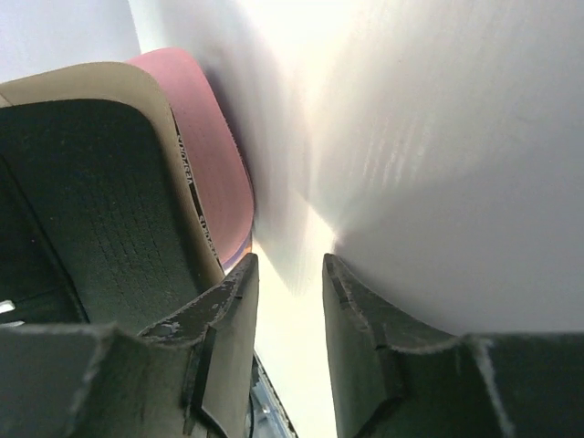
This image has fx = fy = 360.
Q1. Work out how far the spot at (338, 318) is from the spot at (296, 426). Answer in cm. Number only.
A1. 29.1

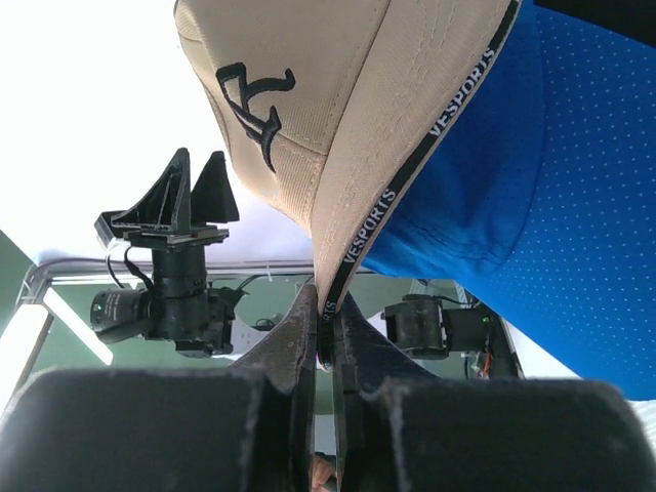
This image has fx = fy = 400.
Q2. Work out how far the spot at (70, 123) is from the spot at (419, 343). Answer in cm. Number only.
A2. 66.2

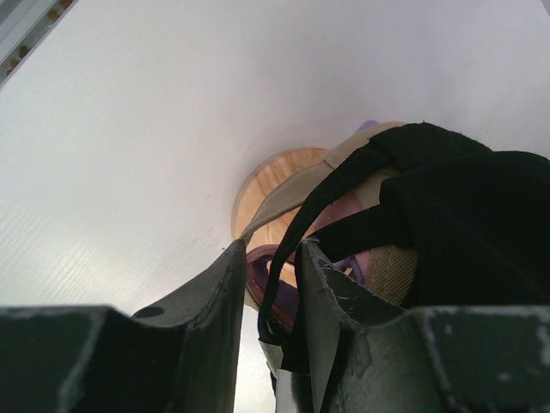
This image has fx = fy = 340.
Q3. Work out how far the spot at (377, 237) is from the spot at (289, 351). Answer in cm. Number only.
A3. 5.8

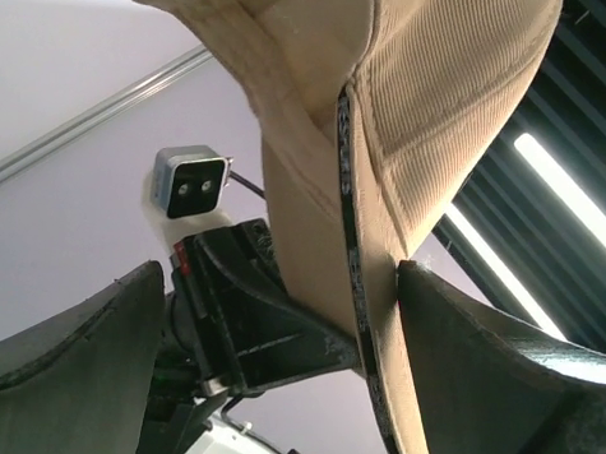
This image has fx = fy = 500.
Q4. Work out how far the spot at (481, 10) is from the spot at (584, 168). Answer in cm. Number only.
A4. 213.6

